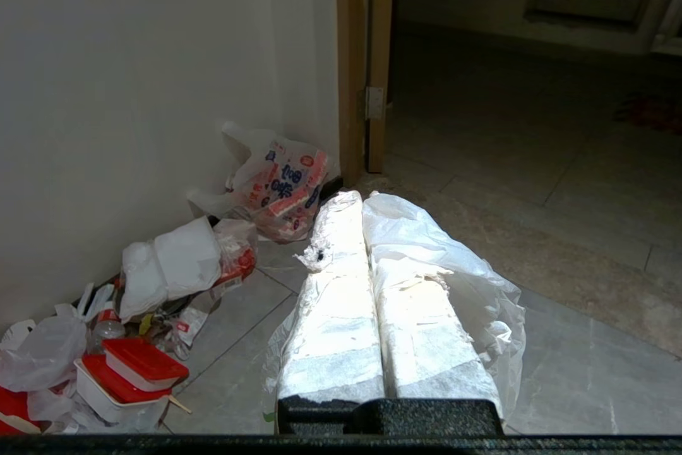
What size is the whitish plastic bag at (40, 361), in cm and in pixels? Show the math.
Real size ~ 18.0 cm
Edges: (6, 388), (85, 327)
Size in pixels = sqrt((85 - 6)**2 + (388 - 327)**2) = 100 px
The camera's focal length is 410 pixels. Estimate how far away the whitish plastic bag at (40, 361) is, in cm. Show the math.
Depth = focal length * real size / size in pixels = 410 * 18.0 / 100 = 73.8 cm
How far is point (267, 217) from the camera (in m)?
1.110
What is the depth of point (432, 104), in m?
1.883
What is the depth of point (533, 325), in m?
0.945
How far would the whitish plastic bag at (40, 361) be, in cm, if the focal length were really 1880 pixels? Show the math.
Depth = focal length * real size / size in pixels = 1880 * 18.0 / 100 = 338.4 cm
